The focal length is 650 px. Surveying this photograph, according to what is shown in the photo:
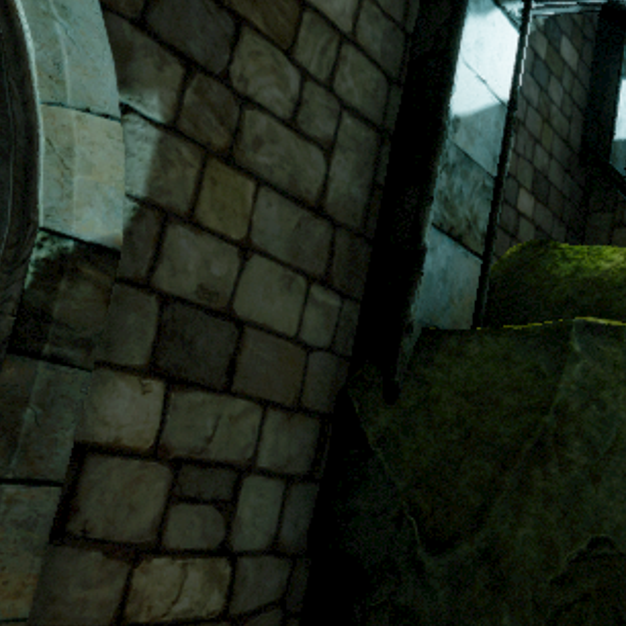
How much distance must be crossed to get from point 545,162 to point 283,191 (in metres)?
5.86

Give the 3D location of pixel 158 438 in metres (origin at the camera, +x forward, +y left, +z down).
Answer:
(2.77, 0.64, 0.53)

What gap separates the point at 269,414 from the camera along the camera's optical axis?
10.4 feet

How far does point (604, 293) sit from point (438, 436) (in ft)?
5.57

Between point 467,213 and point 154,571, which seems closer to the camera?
point 154,571

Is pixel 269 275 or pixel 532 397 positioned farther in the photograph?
pixel 269 275

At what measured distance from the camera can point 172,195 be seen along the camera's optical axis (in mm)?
2815

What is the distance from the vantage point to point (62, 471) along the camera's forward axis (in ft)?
7.88

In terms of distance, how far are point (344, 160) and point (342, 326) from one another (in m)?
0.89

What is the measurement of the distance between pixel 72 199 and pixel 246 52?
1167mm

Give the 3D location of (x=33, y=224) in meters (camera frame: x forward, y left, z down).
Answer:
(2.31, 0.94, -0.30)

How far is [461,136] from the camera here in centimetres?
373

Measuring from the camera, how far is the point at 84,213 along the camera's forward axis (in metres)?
2.47

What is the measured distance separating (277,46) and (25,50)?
1.28 m

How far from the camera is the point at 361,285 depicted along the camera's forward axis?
363 centimetres

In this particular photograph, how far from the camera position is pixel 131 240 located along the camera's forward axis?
106 inches

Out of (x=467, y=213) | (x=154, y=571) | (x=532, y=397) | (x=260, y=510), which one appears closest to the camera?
(x=154, y=571)

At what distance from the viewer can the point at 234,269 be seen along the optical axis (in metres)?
3.03

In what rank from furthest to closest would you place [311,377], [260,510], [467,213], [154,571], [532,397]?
1. [467,213]
2. [311,377]
3. [260,510]
4. [532,397]
5. [154,571]

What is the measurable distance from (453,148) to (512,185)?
13.7ft

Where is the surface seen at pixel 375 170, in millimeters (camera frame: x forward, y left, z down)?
(3730, -366, -801)

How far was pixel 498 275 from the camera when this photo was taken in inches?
190

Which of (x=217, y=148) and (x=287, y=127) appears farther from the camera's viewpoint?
(x=287, y=127)
